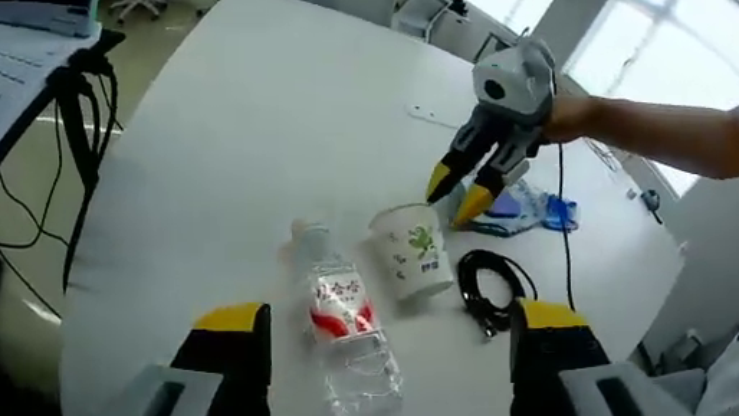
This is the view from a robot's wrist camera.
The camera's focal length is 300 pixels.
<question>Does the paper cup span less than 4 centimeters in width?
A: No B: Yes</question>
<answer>A</answer>
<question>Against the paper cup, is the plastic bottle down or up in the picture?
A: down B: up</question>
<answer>A</answer>
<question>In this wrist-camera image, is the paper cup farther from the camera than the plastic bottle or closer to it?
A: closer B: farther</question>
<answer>B</answer>
